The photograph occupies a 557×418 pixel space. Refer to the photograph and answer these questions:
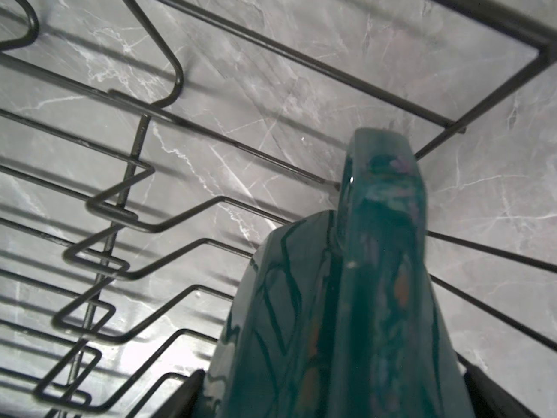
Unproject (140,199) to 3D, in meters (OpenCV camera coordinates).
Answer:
(-0.081, -0.005, 0.191)

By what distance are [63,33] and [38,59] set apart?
0.78 inches

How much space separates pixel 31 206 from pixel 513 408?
247 mm

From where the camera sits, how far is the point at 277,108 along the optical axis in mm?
180

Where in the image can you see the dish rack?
[548,45]

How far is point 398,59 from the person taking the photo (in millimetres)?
172

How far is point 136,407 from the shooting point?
19.4 cm

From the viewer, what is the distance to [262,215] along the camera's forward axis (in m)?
0.184

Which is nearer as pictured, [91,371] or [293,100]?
[293,100]

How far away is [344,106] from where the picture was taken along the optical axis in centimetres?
17.6

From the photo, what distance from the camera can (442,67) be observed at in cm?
16.9

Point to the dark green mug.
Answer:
(347, 348)

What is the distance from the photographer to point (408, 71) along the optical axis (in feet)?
0.563

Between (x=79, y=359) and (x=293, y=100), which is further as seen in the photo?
(x=79, y=359)

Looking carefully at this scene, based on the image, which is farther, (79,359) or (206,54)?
(79,359)

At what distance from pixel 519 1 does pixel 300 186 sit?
0.175 metres

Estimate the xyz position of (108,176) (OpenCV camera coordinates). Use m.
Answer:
(-0.098, -0.018, 0.192)

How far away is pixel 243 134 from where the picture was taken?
183 millimetres

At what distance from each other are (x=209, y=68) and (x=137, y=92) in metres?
0.044
